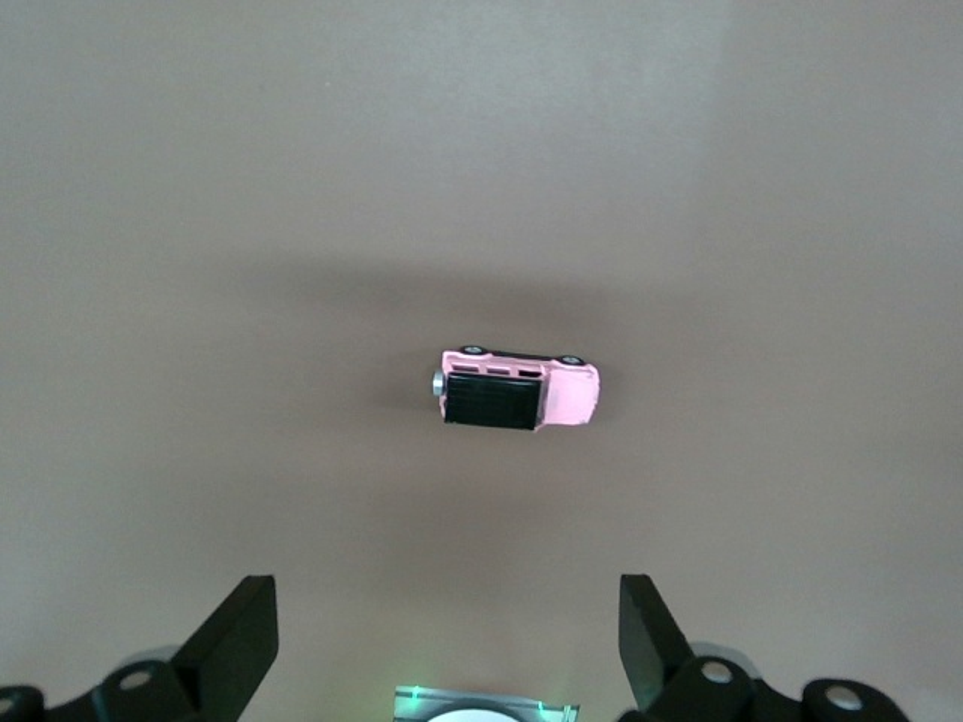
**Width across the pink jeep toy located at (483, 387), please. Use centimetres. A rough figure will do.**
Something like 6 cm.

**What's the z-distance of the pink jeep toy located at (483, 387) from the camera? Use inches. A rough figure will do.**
It's roughly 17 in from the lens.

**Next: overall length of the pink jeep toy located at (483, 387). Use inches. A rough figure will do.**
5 in end to end.

